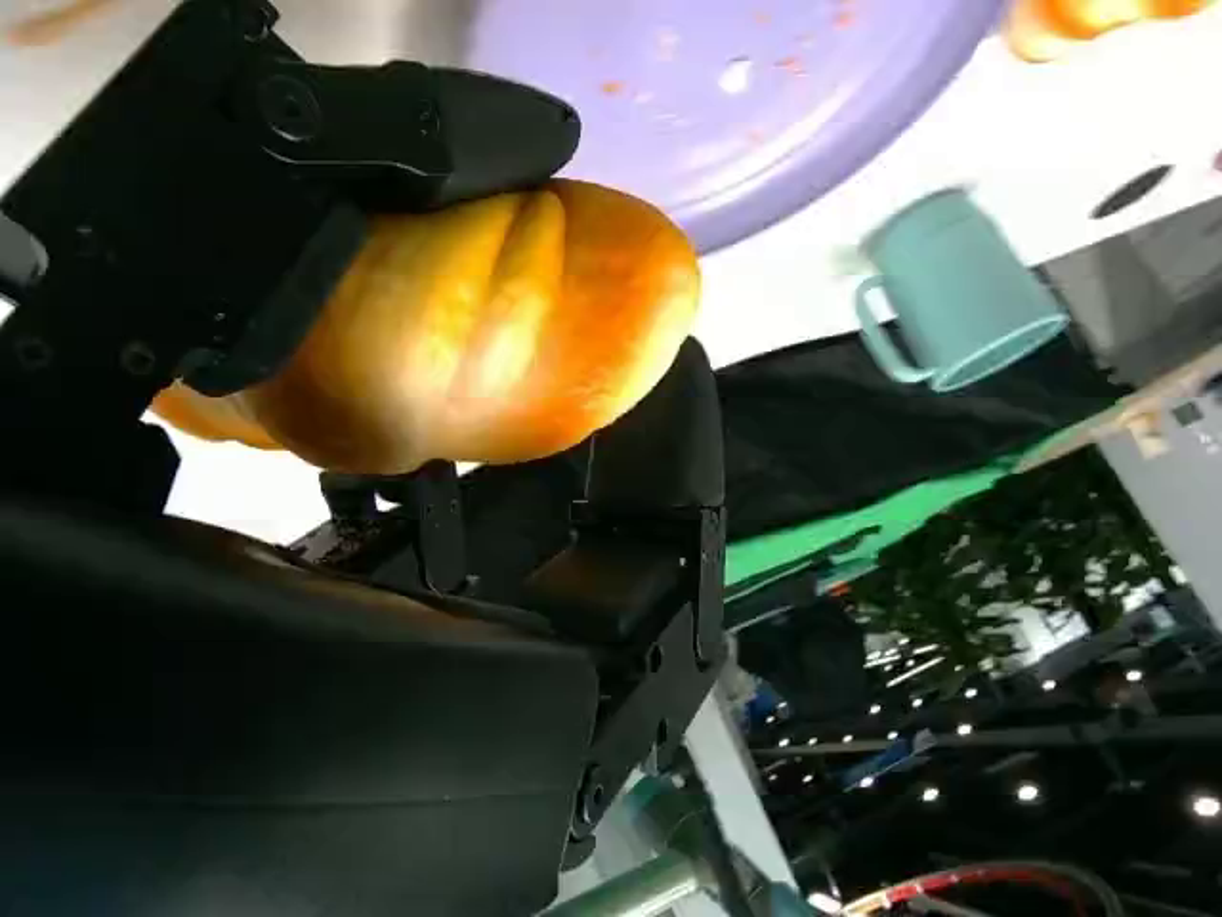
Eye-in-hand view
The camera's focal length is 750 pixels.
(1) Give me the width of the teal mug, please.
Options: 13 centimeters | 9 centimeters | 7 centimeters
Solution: 9 centimeters
